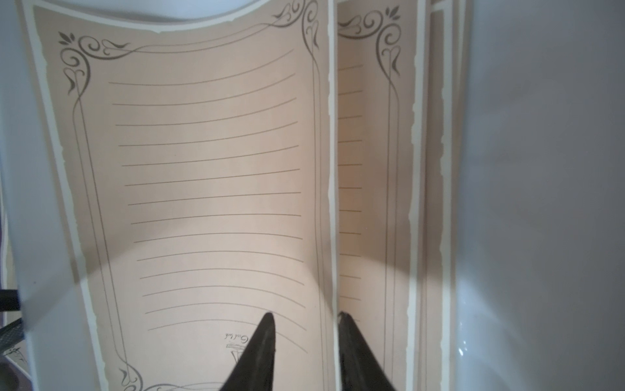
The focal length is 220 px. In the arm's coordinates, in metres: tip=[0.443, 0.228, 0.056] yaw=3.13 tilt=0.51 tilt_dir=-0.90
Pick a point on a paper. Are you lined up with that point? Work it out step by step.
Paper: at (189, 116)
Where the gripper would land: (324, 289)
Offset right in the image: about -0.080 m
Offset up in the image: about 0.092 m
Image right, in the arm's axes = (cos(yaw), sin(yaw)) = (cos(3.13), sin(3.13)) = (-1.000, 0.012)
Image up, in the arm's axes = (-sin(yaw), cos(yaw)) = (-0.012, -1.000)
Move = offset right * image right + offset up * image up = -0.080 * (-1.000, 0.012) + 0.092 * (-0.012, -1.000) = (0.079, -0.093) m
Target = tip + move = (0.443, 0.228) + (0.079, -0.093) = (0.522, 0.135) m
Length of the move = sqrt(0.079^2 + (-0.093)^2) = 0.122 m
Lined up (within 0.02 m)? 0.122 >= 0.02, so no
